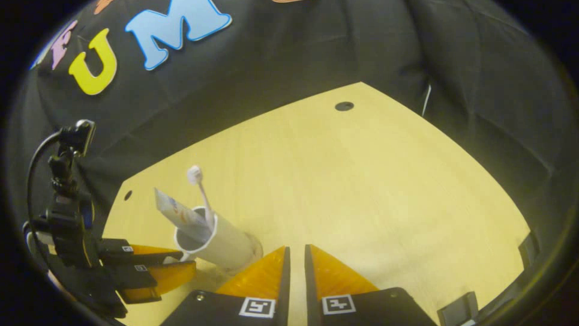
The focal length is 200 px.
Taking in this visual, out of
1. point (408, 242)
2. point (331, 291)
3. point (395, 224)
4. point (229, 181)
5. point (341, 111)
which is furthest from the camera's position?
point (341, 111)

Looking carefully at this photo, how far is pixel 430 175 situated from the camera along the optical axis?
0.907ft

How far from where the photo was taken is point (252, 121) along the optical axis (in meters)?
0.639

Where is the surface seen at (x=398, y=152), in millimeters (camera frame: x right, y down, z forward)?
(219, -26, 341)

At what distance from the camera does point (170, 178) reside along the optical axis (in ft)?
1.837

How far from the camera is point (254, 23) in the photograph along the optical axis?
419 mm

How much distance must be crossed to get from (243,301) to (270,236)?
25.1 centimetres

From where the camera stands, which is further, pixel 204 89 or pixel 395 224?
pixel 204 89

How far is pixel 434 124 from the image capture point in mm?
560

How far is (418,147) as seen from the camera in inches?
12.98

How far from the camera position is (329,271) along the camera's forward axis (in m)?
0.100

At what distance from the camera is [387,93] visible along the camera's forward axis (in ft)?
1.938

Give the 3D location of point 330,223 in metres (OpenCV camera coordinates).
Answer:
(0.066, 0.110, 0.291)

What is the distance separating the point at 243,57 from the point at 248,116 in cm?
24.0

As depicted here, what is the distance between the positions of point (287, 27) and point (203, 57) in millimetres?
282

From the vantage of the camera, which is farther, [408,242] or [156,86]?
[156,86]

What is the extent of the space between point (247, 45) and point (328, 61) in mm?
266

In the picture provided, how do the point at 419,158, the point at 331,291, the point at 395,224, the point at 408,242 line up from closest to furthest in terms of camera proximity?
the point at 331,291
the point at 408,242
the point at 395,224
the point at 419,158

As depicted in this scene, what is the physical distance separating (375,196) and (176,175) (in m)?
0.584

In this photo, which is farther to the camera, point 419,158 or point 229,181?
point 229,181

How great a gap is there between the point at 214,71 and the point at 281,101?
26.1 cm

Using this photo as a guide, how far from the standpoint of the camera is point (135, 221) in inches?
17.71

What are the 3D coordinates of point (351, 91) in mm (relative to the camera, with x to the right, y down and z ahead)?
(204, -271, 576)
